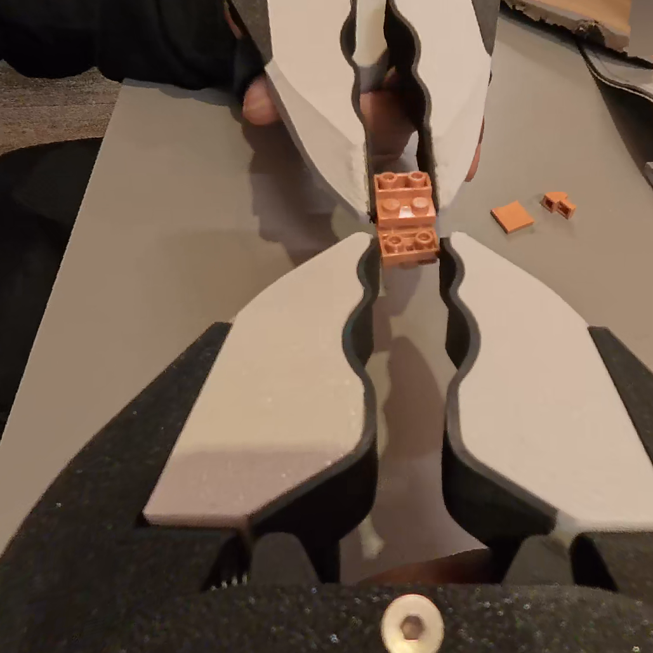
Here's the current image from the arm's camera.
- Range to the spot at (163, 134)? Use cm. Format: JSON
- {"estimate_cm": 29.9}
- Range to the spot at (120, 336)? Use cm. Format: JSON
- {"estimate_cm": 23.3}
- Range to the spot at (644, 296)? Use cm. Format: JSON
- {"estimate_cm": 21.6}
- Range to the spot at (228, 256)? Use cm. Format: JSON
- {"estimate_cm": 25.0}
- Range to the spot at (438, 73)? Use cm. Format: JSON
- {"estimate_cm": 14.6}
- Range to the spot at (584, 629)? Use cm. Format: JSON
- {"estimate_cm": 4.9}
